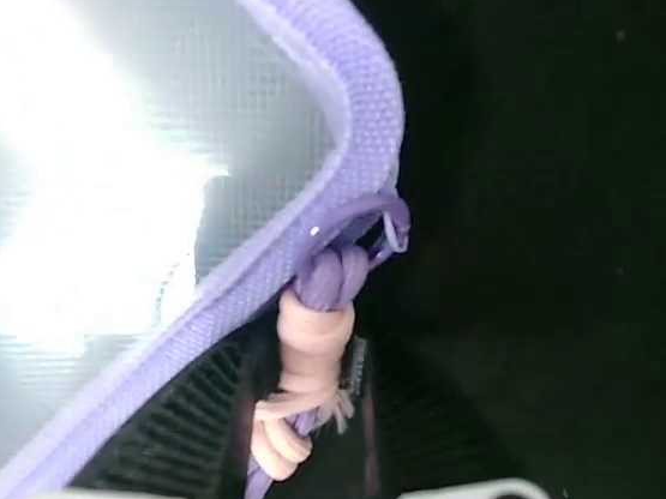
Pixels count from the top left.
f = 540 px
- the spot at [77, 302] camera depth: 0.133m
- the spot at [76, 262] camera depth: 0.129m
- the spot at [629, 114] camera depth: 0.106m
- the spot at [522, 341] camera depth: 0.125m
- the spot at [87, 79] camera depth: 0.113m
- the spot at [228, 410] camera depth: 0.099m
